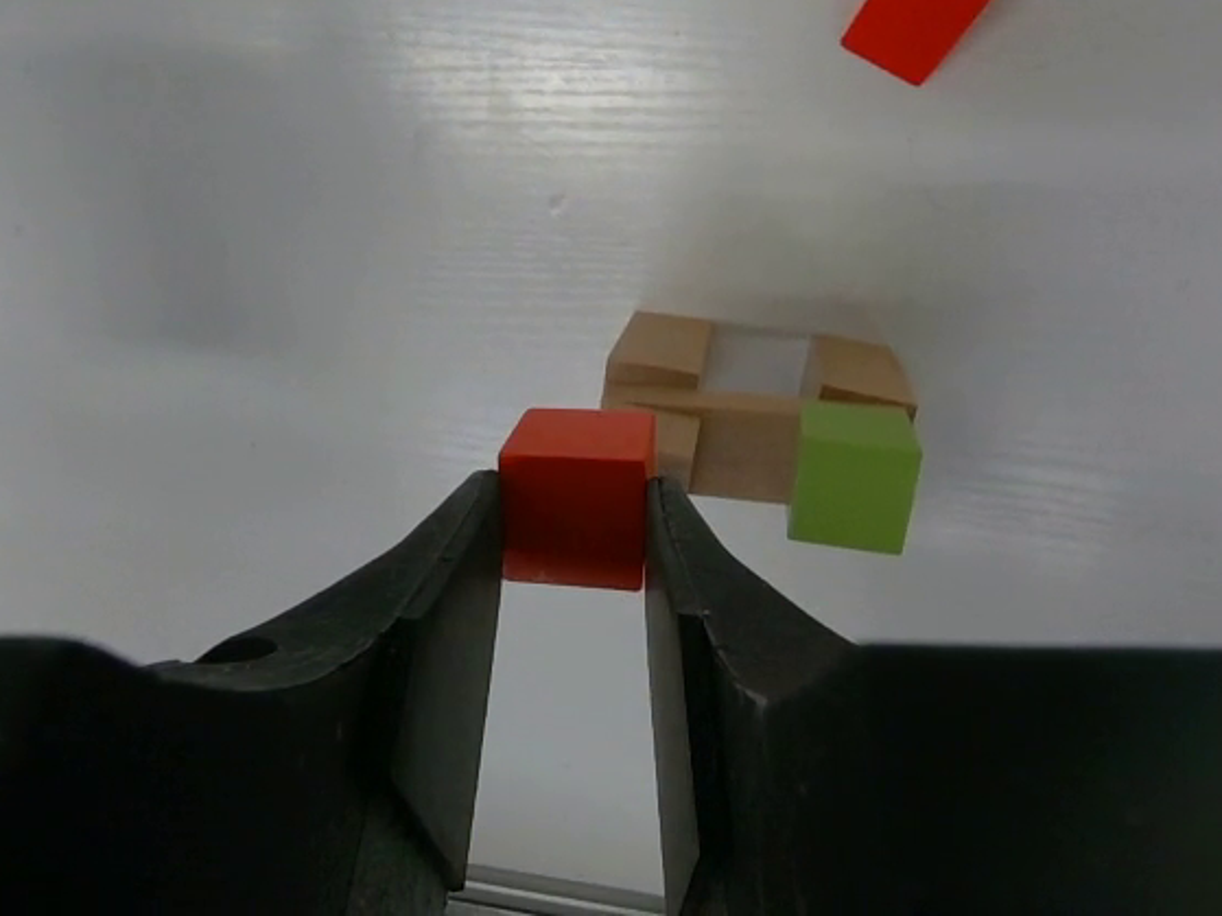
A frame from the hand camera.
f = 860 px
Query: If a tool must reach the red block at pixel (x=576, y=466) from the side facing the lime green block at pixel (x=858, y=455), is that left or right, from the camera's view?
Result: Right.
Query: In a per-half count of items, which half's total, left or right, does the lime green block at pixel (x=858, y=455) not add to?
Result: Left.
